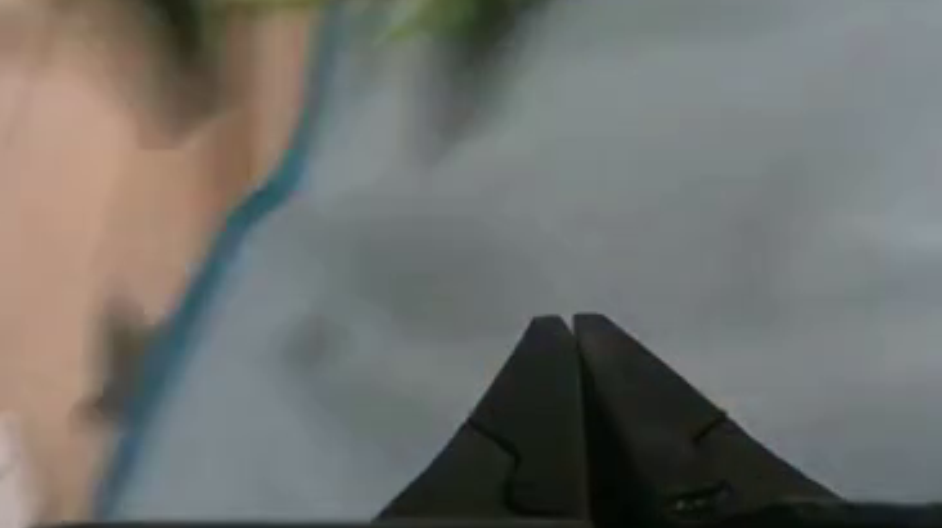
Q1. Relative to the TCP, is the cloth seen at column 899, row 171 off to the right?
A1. yep

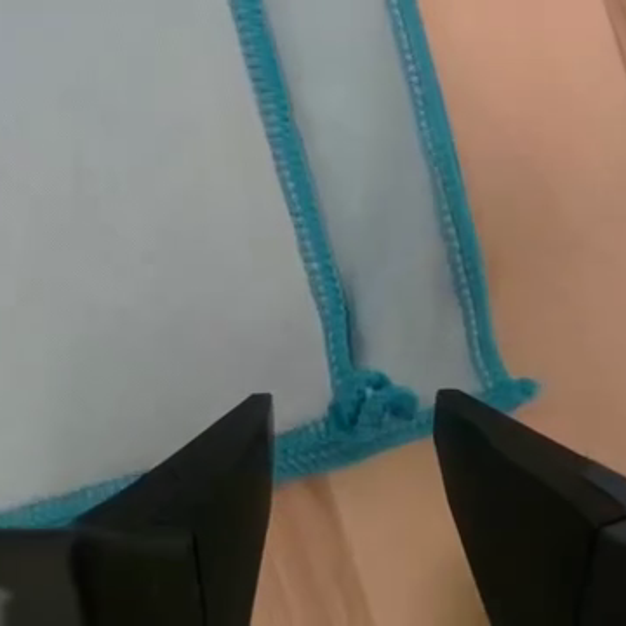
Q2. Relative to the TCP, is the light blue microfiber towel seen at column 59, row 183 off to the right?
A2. nope

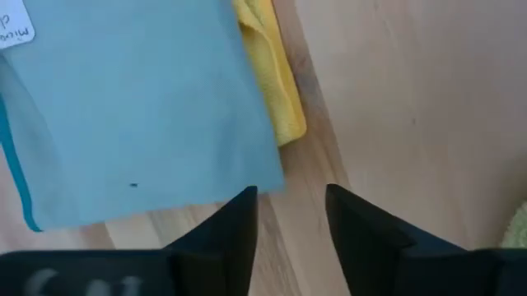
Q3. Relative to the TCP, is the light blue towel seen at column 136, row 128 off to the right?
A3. nope

